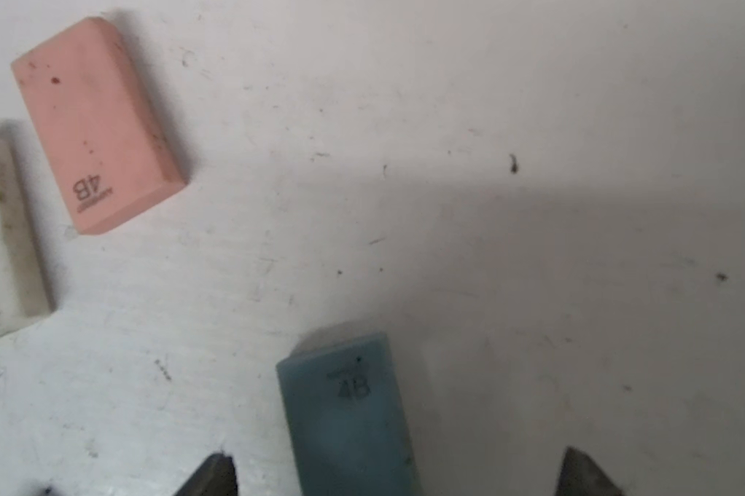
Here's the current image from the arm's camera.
The pink eraser at [116, 172] lies, in relation to the blue eraser at [350, 435], on the left side of it in the image.
In this shot, the vertical image direction of the blue eraser at [350, 435] with respect to the pink eraser at [116, 172] is down.
